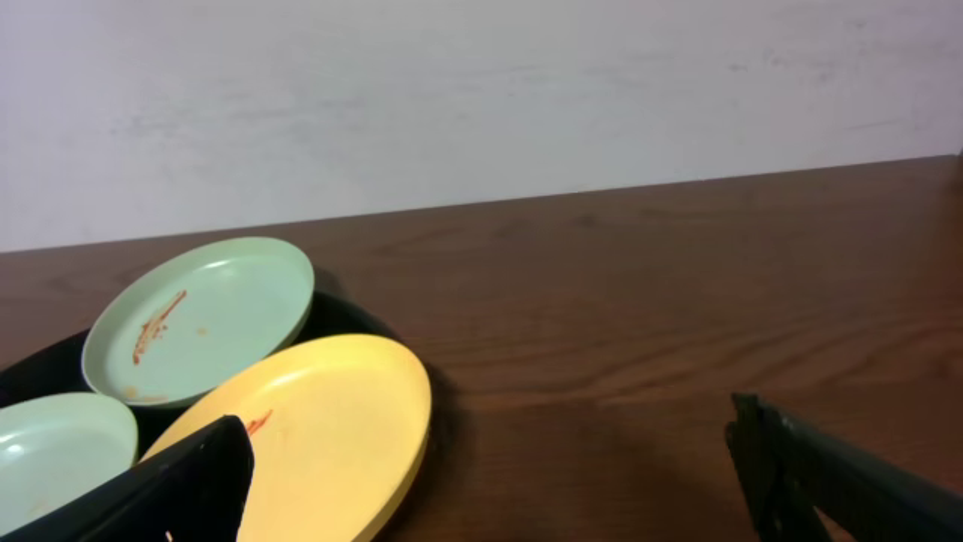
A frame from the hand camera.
1. how far forward along the gripper's axis is the yellow plate at (x=324, y=429) relative to the finger tips
Measure in mm. Just the number.
163
2. How far do the fingertips need to slide left or right to match up with the yellow plate at (x=324, y=429) (mm)?
left: 97
